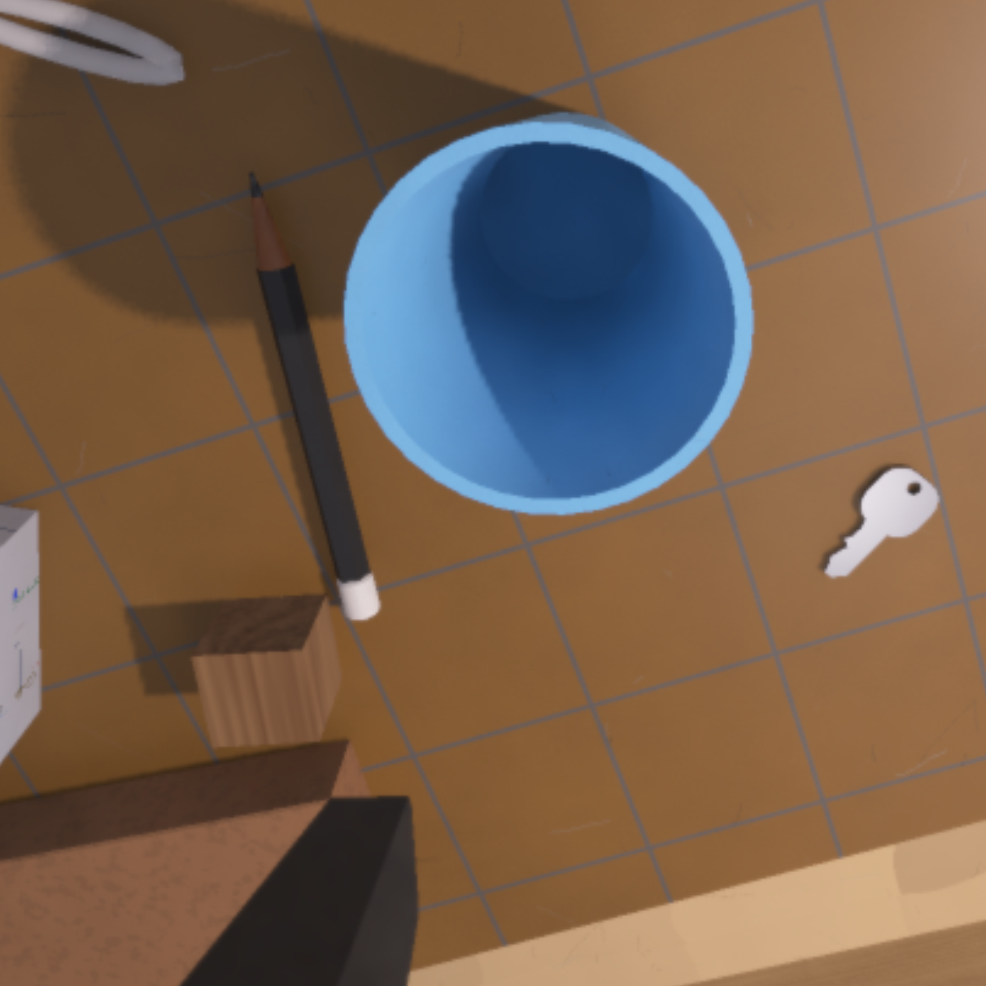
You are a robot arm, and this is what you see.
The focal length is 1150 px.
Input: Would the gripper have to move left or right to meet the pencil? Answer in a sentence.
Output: To bring the tool in line with the pencil, nudge it left.
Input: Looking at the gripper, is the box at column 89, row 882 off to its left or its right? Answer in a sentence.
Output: Measured against the claw, the box at column 89, row 882 lies left.
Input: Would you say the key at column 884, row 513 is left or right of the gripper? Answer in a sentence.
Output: The key at column 884, row 513 is positioned to the gripper's right.
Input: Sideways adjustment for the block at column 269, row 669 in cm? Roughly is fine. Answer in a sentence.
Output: The left/right displacement of the block at column 269, row 669 relative to the tool tip is 10 centimetres left.
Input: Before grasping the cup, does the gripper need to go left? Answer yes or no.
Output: Yes
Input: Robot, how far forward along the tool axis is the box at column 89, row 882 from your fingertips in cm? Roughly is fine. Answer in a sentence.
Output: The box at column 89, row 882 lies ahead of the gripper tips, along the gripper axis, by 19 centimetres.
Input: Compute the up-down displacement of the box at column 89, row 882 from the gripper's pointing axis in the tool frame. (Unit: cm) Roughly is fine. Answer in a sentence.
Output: Relative to where the jaws point in the wrist view, the box at column 89, row 882 is 16 centimetres down.
